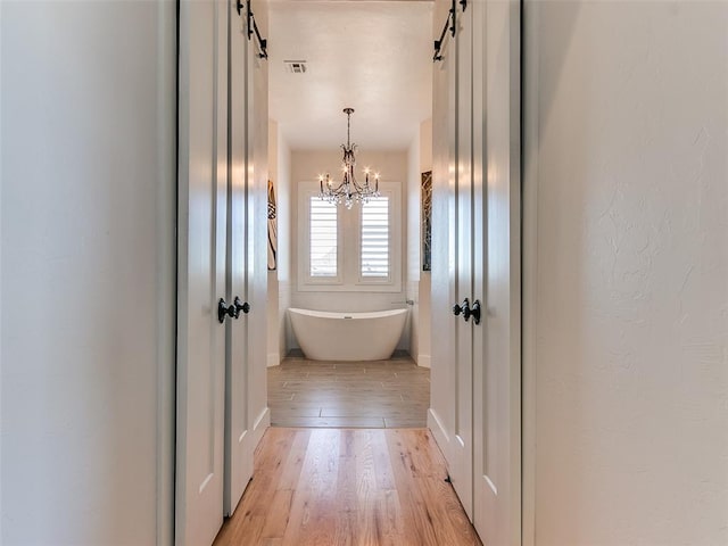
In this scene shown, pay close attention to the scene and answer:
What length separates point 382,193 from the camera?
5859 millimetres

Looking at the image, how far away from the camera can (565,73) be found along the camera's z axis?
1.11 m

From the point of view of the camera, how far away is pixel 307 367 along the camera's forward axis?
4.63 m

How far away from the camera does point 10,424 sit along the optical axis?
70 cm

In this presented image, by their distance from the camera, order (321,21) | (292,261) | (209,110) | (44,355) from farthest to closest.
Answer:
(292,261), (321,21), (209,110), (44,355)

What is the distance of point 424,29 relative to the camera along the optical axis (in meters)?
2.96

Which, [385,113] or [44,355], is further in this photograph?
[385,113]

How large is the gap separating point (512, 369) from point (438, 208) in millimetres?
1321

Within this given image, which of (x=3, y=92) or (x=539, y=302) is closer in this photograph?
(x=3, y=92)

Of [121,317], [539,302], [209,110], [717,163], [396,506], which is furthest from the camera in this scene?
[396,506]

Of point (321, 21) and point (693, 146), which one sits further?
point (321, 21)

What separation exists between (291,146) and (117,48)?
480 cm

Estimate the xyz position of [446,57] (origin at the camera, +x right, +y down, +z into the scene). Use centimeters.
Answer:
(44, -116, 226)

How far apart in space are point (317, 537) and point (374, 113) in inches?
157

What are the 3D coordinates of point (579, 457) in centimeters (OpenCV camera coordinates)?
(53, 46, 104)

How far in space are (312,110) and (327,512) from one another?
3.82 meters

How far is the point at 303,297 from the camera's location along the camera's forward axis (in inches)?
231

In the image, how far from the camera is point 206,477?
1483mm

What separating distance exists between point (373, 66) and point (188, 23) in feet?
8.10

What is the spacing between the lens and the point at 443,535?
5.27ft

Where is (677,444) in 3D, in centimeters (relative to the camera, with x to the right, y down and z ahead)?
(55, 30, 73)

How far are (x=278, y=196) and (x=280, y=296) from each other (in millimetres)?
1201

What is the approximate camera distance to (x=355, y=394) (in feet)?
11.8
